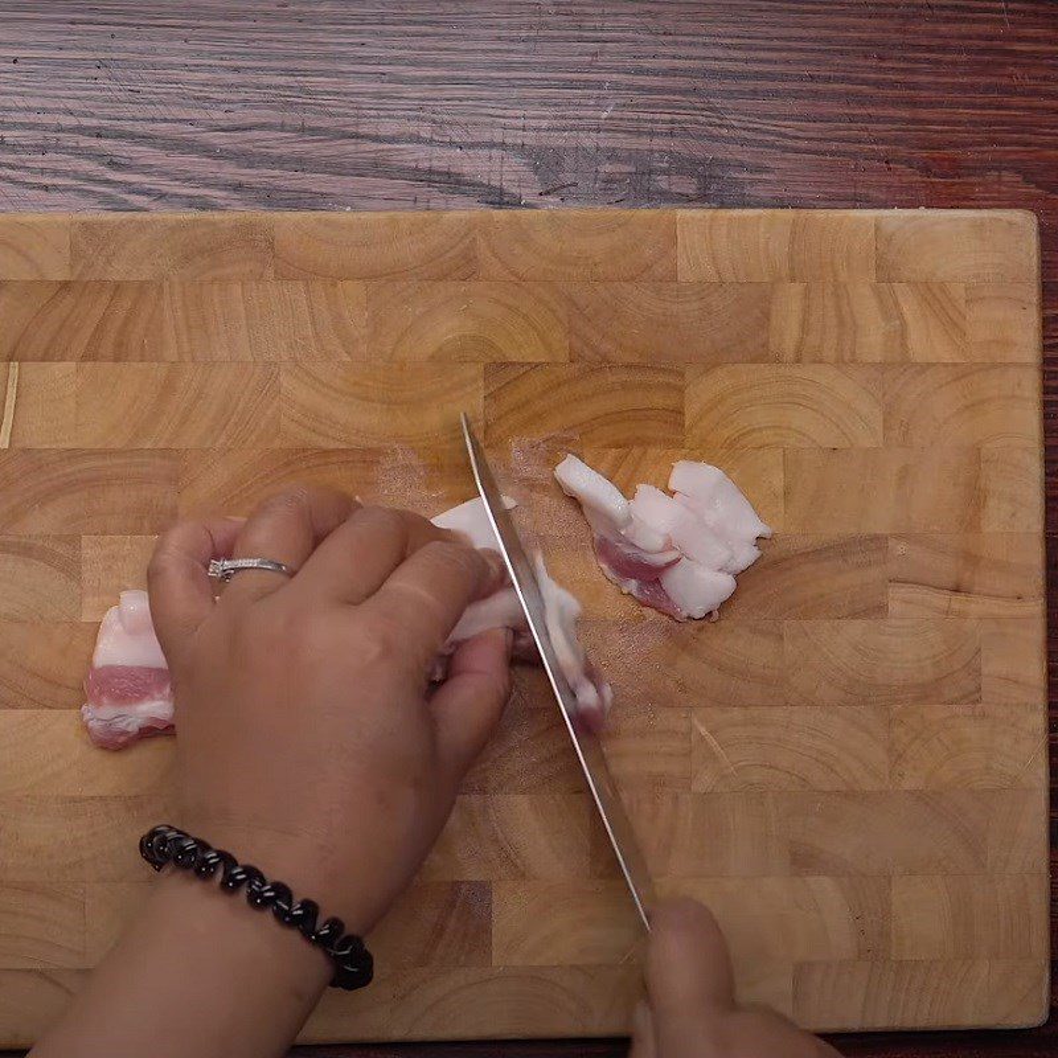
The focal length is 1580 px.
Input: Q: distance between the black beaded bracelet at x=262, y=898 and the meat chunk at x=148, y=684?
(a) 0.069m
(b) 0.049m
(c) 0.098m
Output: c
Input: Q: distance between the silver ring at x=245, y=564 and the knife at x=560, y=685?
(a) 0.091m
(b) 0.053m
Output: a
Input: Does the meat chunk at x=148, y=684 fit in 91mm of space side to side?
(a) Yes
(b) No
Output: a
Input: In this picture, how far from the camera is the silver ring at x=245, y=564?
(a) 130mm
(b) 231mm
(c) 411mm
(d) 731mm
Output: c
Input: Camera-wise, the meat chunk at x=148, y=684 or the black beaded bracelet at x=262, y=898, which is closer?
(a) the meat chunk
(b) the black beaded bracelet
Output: b
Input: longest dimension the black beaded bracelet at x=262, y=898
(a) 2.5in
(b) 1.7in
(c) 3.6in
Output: a
